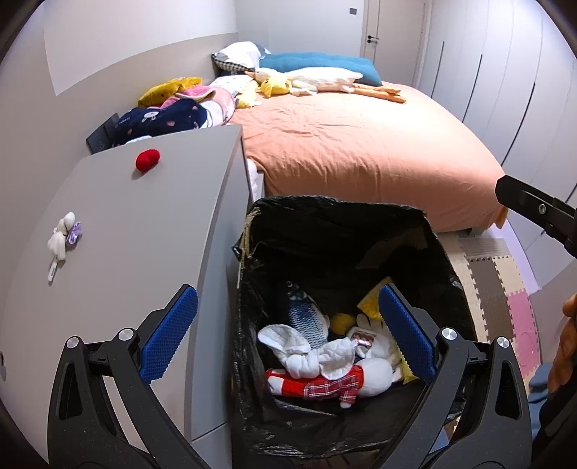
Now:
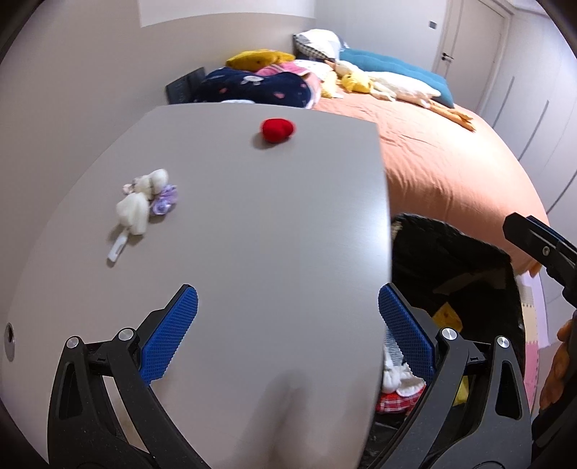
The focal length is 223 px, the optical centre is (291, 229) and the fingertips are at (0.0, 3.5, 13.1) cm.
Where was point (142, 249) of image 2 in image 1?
[65, 269]
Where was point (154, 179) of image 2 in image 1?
[65, 220]
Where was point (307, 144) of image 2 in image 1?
[172, 166]
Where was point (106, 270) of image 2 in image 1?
[48, 288]
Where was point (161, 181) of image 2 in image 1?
[69, 220]
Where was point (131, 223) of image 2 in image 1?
[56, 253]
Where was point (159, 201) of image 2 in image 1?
[71, 234]
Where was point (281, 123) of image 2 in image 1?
[147, 154]
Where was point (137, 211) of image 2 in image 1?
[58, 243]
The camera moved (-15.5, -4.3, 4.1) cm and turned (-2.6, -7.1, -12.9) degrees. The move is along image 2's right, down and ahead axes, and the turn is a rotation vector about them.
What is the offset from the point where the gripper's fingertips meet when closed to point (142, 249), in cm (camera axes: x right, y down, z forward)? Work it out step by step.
Same point in image 1: (65, 269)
Lens distortion: too large to triangulate
Depth by eye ≈ 18.8 cm
Right of the camera ≈ -15.0 cm
Down from the camera ≈ 2.0 cm
Offset = (right, down, depth) - fingertips = (-15.0, 2.0, 18.8) - (0.0, 3.5, 13.1) = (-15.0, -1.5, 5.7) cm
Would closing now pinch that exact spot? no
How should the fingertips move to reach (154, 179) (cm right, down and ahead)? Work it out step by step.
Same point in image 1: (65, 220)
Lens distortion: too large to triangulate
Depth by eye ≈ 19.8 cm
Right of the camera ≈ -14.3 cm
Down from the camera ≈ -5.3 cm
Offset = (right, down, depth) - fingertips = (-14.3, -5.3, 19.8) - (0.0, 3.5, 13.1) = (-14.3, -8.8, 6.7) cm
Would closing now pinch that exact spot? no
